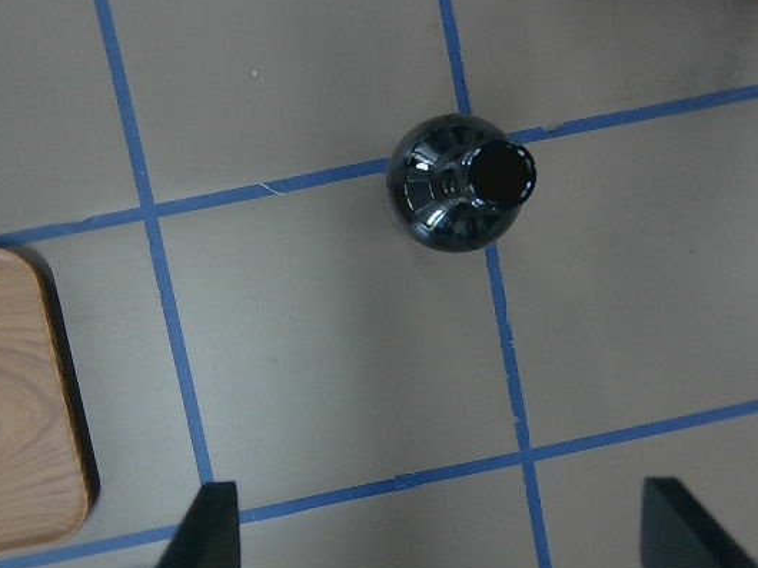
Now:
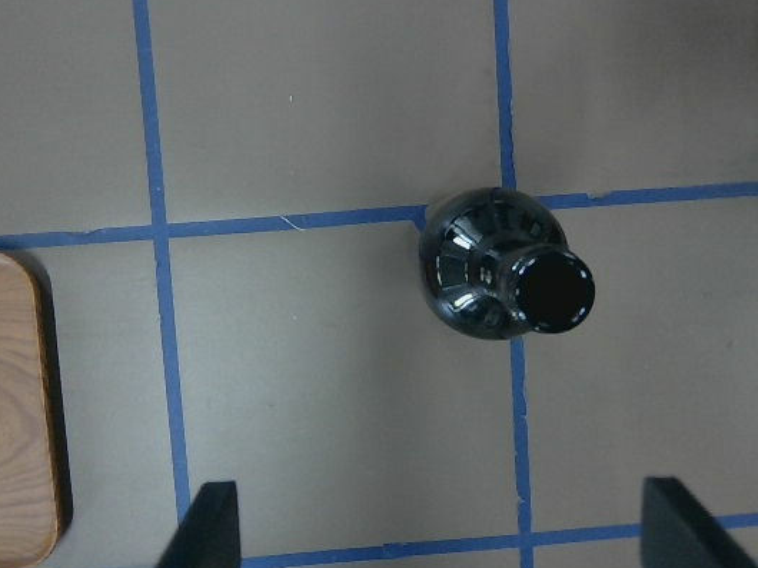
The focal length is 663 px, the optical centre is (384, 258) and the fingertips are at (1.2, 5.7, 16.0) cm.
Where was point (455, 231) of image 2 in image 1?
[417, 157]
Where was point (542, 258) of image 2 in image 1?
[486, 146]
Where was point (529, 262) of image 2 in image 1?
[475, 152]
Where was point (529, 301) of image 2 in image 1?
[481, 185]
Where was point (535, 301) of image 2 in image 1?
[487, 185]
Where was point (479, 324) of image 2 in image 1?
[452, 237]
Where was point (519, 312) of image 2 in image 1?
[476, 199]
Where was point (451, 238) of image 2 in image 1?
[414, 164]
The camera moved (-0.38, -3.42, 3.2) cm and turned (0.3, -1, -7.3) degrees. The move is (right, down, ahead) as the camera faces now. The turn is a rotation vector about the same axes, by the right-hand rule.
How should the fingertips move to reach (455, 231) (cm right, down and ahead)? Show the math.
In image 1: (417, 157)
Lens distortion: small
Corrected for the turn = (417, 157) rotated by (-0.3, 1, 7.3) degrees = (441, 166)
Disparity in y = 166 - 231 = -65 px
Pixels from centre = 166 - 258 = -92 px
Depth = (focal length * move down - pixels from centre * move ahead) / disparity = (663 * (-3.42) - (-92) * 3.2) / (-65) = (-2267.46 - (-294.4)) / (-65) = -1973.06 / (-65) = 30.4 cm
Right of the camera = (x - centre x) * depth / focal length = (455 - 384) * 30.4 / 663 = 3.3 cm
Down from the camera = (y - centre y) * depth / focal length = (231 - 258) * 30.4 / 663 = -1.2 cm
Offset = (right, down, depth) - fingertips = (3.3, -1.2, 30.4) - (1.2, 5.7, 16.0) = (2.1, -6.9, 14.4) cm
Between the fingers? no
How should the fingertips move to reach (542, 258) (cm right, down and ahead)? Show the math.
In image 1: (486, 146)
Lens distortion: small
Corrected for the turn = (486, 146) rotated by (-0.3, 1, 7.3) degrees = (511, 164)
Disparity in y = 164 - 258 = -94 px
Pixels from centre = 164 - 258 = -94 px
Depth = (focal length * move down - pixels from centre * move ahead) / disparity = (663 * (-3.42) - (-94) * 3.2) / (-94) = (-2267.46 - (-300.8)) / (-94) = -1966.66 / (-94) = 20.9 cm
Right of the camera = (x - centre x) * depth / focal length = (542 - 384) * 20.9 / 663 = 5.0 cm
Down from the camera = (y - centre y) * depth / focal length = (258 - 258) * 20.9 / 663 = 0.0 cm
Offset = (right, down, depth) - fingertips = (5.0, 0.0, 20.9) - (1.2, 5.7, 16.0) = (3.8, -5.7, 4.9) cm
Between the fingers? no
